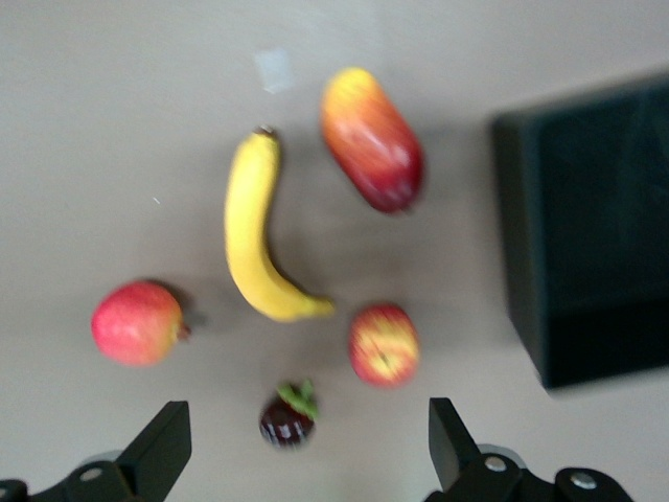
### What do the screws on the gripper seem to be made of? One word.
metal

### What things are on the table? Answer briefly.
banana, mango, two round reddish fruits, dark fruit with green leaves, black box, small pale tape-like patch

### How far apart are pixel x=517, y=207 and the pink-red fruit at x=137, y=322 in real space, point to point? Tell me briefly.
Around 34.4 cm.

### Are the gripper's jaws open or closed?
open, spread apart

### Which is farther from the spot the photo was taken from, the small dark fruit at x=287, y=419 or the pink-red fruit at x=137, y=322? Tell me briefly.
The small dark fruit, I'd say.

### Where along the depth axis is pixel x=470, y=20, counting from the camera? Tell me briefly.
Depth: 32.0 cm.

### Measure pixel x=633, y=462 to the small dark fruit at x=287, y=419, straight line. Tell me briefly.
About 46.0 cm, straight-line.

